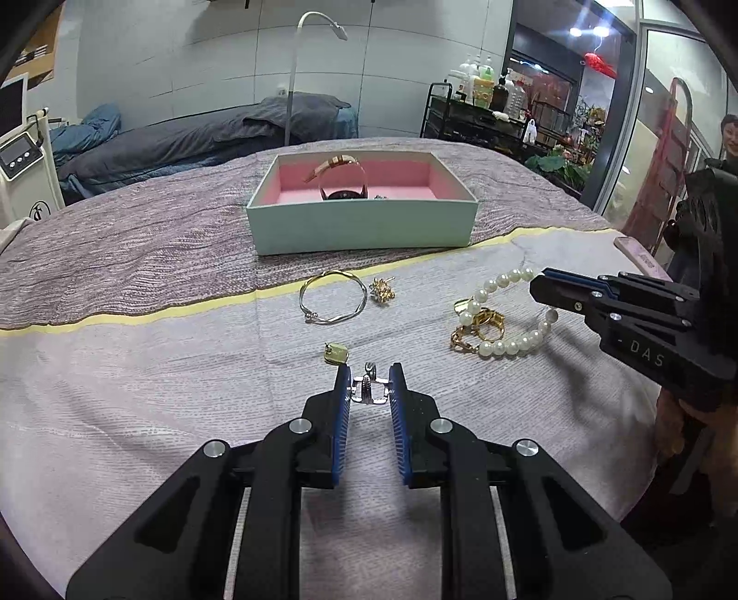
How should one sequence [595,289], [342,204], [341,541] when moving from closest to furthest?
[341,541] → [595,289] → [342,204]

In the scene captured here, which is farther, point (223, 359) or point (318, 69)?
point (318, 69)

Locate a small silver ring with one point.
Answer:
[368,390]

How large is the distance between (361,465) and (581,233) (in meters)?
0.391

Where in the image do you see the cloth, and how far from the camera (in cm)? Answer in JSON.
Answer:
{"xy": [139, 416], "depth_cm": 11.2}

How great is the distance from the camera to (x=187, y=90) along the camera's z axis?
108.6cm

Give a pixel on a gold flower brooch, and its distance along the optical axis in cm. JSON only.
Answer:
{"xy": [383, 291], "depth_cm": 19.9}

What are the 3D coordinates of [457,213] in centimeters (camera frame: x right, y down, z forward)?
(7.7, -7.3, 22.8)

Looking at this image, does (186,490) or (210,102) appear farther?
(210,102)

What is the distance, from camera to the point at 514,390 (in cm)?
14.7

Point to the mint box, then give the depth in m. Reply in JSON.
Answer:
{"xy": [365, 226], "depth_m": 0.230}

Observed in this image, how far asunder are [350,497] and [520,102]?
1293 millimetres

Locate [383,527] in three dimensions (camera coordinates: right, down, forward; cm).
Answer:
(0.7, 10.2, 9.5)

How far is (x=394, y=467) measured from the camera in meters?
0.118

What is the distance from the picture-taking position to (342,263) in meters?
0.232

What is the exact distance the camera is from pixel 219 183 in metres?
0.363

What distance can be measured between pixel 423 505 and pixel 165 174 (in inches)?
45.18

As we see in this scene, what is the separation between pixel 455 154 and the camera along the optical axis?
1.541 feet

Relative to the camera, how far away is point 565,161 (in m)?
1.870

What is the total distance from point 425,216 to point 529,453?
0.200m

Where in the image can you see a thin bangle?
[333, 297]

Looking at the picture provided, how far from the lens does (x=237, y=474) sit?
0.204ft

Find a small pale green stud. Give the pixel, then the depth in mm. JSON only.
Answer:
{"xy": [336, 354], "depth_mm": 166}
